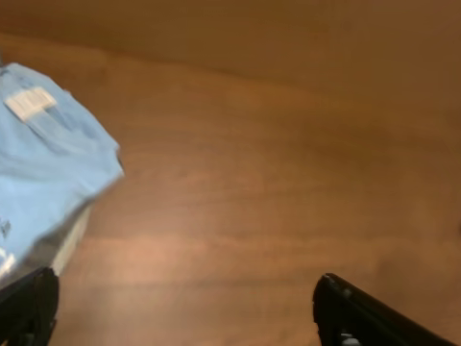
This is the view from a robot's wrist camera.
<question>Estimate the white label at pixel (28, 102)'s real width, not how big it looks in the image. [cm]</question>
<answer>2.8 cm.</answer>
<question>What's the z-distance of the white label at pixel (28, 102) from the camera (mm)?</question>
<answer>331 mm.</answer>
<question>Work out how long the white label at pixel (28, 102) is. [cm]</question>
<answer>4.2 cm.</answer>
